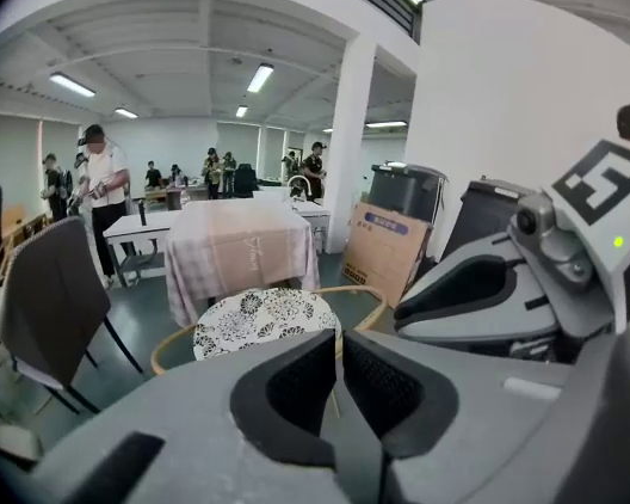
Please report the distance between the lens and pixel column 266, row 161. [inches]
211.3 inches.

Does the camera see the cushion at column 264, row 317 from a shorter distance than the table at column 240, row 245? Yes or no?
Yes.

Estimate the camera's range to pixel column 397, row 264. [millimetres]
1201 millimetres.

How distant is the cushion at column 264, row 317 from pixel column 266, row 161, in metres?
5.864 metres.

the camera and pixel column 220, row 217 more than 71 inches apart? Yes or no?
No.

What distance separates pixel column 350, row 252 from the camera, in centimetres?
156.5 centimetres.

